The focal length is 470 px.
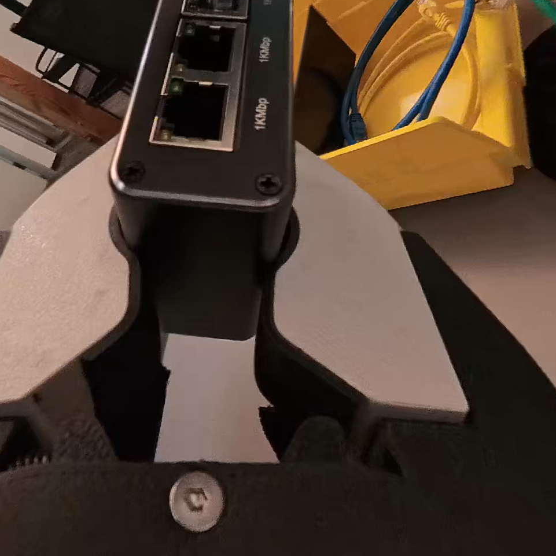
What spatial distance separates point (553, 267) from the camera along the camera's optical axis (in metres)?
0.293

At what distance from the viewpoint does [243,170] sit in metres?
0.071

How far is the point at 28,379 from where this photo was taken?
0.217ft

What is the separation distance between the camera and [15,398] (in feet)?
0.211

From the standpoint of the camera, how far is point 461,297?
0.087m

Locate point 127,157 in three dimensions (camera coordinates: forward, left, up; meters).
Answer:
(0.069, 0.025, 0.020)

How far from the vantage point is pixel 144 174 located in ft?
0.225

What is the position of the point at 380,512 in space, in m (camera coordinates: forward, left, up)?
(0.058, -0.010, -0.023)

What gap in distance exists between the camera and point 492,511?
64mm

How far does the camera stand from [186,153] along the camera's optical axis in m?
0.071

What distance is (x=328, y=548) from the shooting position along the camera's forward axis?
55mm
